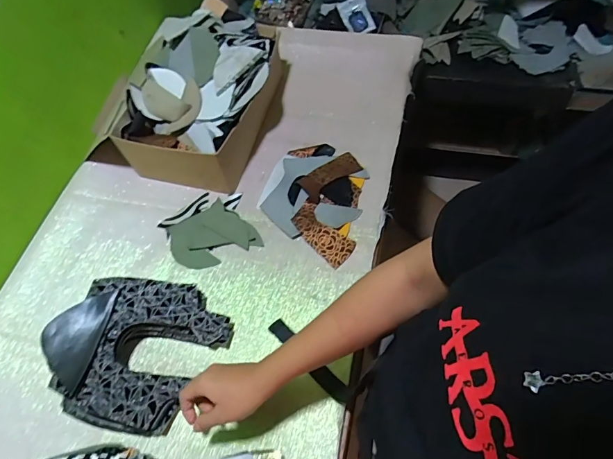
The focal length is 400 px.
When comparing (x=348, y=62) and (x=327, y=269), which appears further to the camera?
(x=348, y=62)

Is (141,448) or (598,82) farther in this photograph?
(598,82)

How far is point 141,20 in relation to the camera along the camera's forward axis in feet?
2.761

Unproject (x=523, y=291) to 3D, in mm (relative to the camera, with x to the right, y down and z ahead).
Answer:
(114, 33, 203)

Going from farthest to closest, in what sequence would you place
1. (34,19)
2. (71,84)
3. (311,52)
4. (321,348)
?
(311,52), (71,84), (34,19), (321,348)

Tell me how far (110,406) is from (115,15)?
714 mm

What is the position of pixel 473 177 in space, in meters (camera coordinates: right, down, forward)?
(0.653, -0.204, 1.531)

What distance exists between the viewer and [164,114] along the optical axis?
689 millimetres

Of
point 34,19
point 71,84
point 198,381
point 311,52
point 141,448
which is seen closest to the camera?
point 198,381

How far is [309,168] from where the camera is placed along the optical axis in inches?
28.44

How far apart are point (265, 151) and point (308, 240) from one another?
0.723 feet

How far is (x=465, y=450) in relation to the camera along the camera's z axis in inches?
8.08

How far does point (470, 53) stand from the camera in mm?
970

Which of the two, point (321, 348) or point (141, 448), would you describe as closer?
point (321, 348)

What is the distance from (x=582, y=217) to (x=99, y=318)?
55.8 cm

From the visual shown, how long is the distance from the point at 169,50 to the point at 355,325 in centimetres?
58.3

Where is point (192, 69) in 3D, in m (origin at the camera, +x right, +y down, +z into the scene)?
(-0.197, -0.277, 0.696)

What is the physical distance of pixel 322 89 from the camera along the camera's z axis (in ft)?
2.673

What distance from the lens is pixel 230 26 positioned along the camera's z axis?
765 mm

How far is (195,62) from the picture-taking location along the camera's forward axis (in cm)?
70.0

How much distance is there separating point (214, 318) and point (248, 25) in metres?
0.538

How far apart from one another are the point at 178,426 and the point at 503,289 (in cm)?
49.3

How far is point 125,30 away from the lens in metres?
0.817
